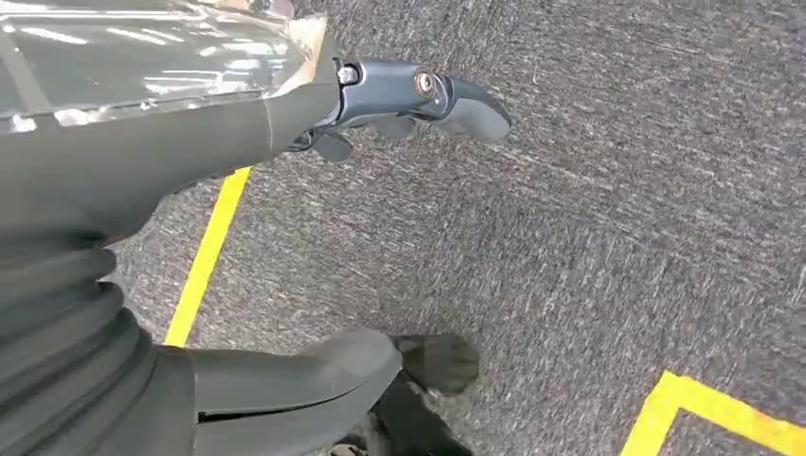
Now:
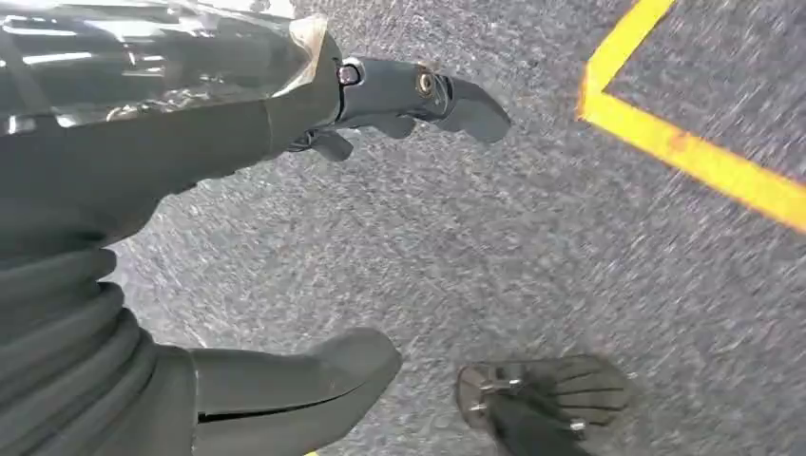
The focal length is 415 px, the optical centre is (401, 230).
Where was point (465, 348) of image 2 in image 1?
[336, 321]
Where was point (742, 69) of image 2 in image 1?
[589, 117]
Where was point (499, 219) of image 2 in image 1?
[382, 209]
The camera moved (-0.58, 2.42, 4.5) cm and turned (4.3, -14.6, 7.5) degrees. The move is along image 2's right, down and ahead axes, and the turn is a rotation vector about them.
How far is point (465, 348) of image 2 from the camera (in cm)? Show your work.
Same point in image 1: (336, 321)
Lens distortion: small
Corrected for the turn = (336, 321) rotated by (-4.3, 14.6, -7.5) degrees = (457, 355)
Disparity in x = 457 − 465 = -8 px, too small to triangulate
Estimated depth ≈ 60.5 cm
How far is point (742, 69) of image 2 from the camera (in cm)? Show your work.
Same point in image 1: (589, 117)
Lens distortion: small
Corrected for the turn = (589, 117) rotated by (-4.3, 14.6, -7.5) degrees = (712, 100)
Disparity in y = 100 − 69 = 31 px
Pixels from centre = 100 − 230 = -130 px
Depth = (focal length × move down − pixels from centre × move ahead) / disparity = (415 × 2.42 − (-130) × 4.5) / 31 = (1004.3 − (-585)) / 31 = 1589.3 / 31 = 51.3 cm
